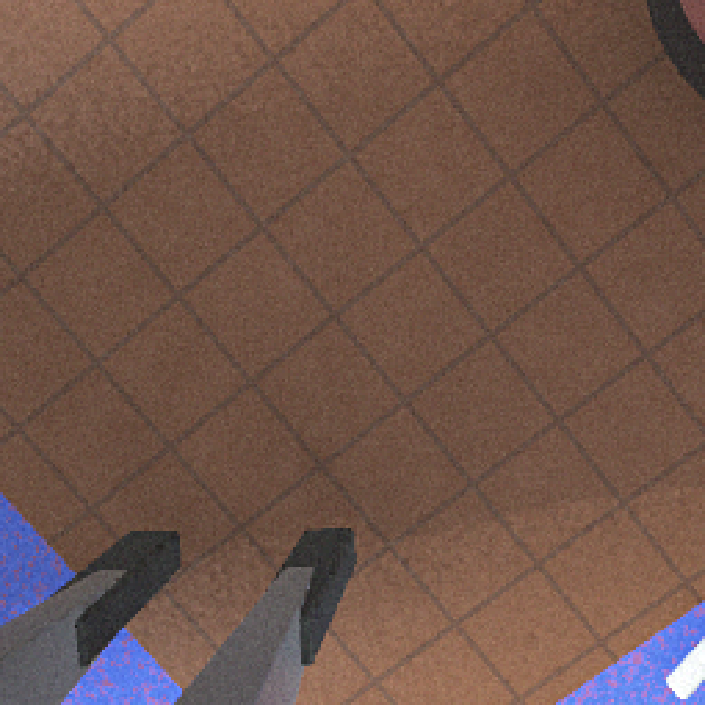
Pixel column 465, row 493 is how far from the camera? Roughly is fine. I'd say 11 cm.
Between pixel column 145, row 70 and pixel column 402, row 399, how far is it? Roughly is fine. About 7 cm.
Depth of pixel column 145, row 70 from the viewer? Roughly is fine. 12 cm.
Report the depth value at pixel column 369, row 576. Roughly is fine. 12 cm.
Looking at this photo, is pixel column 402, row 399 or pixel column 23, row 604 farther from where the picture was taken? Pixel column 23, row 604 is more distant.
